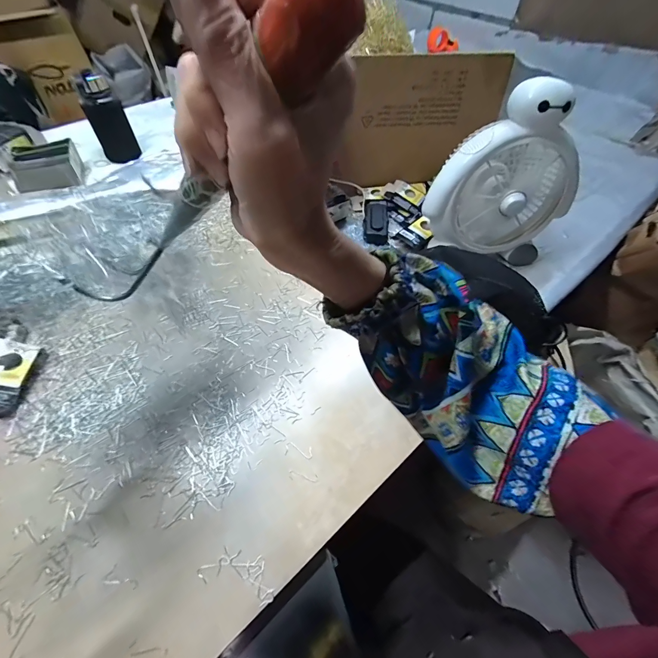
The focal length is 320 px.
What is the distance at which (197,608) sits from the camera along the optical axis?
1.065ft

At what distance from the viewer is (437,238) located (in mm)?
612

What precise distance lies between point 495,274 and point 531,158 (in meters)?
0.246

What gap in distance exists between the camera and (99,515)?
0.371 meters

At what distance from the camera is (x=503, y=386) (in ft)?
0.812

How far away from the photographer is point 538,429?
0.709 ft

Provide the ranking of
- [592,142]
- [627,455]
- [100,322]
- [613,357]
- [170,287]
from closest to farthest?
[627,455], [100,322], [170,287], [613,357], [592,142]

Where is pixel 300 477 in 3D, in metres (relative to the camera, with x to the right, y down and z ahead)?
(-0.035, 0.184, 0.399)

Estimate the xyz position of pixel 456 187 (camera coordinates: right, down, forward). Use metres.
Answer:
(0.219, -0.242, 0.548)

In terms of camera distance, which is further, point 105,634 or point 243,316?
point 243,316

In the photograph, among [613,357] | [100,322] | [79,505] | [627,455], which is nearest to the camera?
[627,455]

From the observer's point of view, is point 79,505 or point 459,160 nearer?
point 79,505

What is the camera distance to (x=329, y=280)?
0.198 metres

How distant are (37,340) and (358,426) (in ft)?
1.642

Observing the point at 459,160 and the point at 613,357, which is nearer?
the point at 459,160

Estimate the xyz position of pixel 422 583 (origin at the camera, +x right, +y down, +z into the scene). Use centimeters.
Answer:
(13.7, 37.4, 47.1)

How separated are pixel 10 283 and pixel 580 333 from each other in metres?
1.045

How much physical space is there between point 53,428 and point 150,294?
247mm

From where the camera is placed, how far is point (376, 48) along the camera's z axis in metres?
0.869

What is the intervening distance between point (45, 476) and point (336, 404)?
36.6 cm

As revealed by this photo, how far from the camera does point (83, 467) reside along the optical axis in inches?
15.61

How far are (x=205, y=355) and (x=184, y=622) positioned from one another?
1.017ft

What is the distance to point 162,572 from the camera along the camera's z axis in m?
0.341
